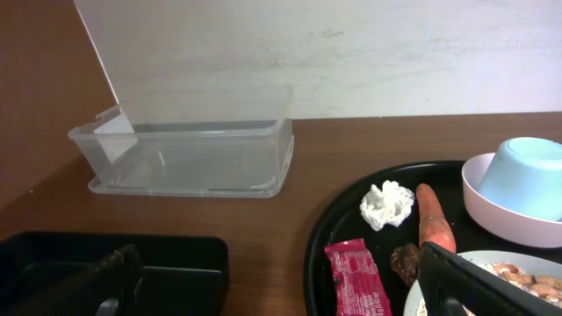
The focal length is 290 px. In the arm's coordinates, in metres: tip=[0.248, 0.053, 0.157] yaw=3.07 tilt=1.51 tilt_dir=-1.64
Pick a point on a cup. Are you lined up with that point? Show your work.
Cup: pixel (520, 185)
Going straight down, the gripper lands: below the image
Gap right in the image: about 0.220 m
Gap up in the image: about 0.157 m
Image right, in the arm's axes = (cos(yaw), sin(yaw)) = (cos(3.07), sin(3.07)) = (-0.997, 0.072)
Image up, in the arm's axes = (-sin(yaw), cos(yaw)) = (-0.072, -0.997)
Move = gap right * image right + gap up * image up = 0.220 * (-0.997, 0.072) + 0.157 * (-0.072, -0.997) = (-0.231, -0.141) m
New position = tip + move = (0.248, 0.053) + (-0.231, -0.141) = (0.017, -0.088) m
Length of the move = sqrt((-0.231)^2 + (-0.141)^2) = 0.271 m
Lined up (within 0.02 m)? 0.271 >= 0.02, so no
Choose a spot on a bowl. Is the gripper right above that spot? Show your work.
Bowl: pixel (528, 231)
Going straight down, the gripper lands: below the image
Gap right in the image: about 0.221 m
Gap up in the image: about 0.132 m
Image right, in the arm's axes = (cos(yaw), sin(yaw)) = (cos(3.07), sin(3.07)) = (-0.997, 0.072)
Image up, in the arm's axes = (-sin(yaw), cos(yaw)) = (-0.072, -0.997)
Move = gap right * image right + gap up * image up = 0.221 * (-0.997, 0.072) + 0.132 * (-0.072, -0.997) = (-0.230, -0.116) m
New position = tip + move = (0.248, 0.053) + (-0.230, -0.116) = (0.018, -0.063) m
Length of the move = sqrt((-0.230)^2 + (-0.116)^2) = 0.258 m
Lined up (within 0.02 m)? 0.258 >= 0.02, so no
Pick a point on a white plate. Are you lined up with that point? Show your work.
White plate: pixel (536, 266)
Going straight down, the gripper lands: below the image
Gap right in the image: about 0.206 m
Gap up in the image: about 0.100 m
Image right, in the arm's axes = (cos(yaw), sin(yaw)) = (cos(3.07), sin(3.07)) = (-0.997, 0.072)
Image up, in the arm's axes = (-sin(yaw), cos(yaw)) = (-0.072, -0.997)
Move = gap right * image right + gap up * image up = 0.206 * (-0.997, 0.072) + 0.100 * (-0.072, -0.997) = (-0.213, -0.085) m
New position = tip + move = (0.248, 0.053) + (-0.213, -0.085) = (0.035, -0.032) m
Length of the move = sqrt((-0.213)^2 + (-0.085)^2) = 0.229 m
Lined up (within 0.02 m)? 0.229 >= 0.02, so no
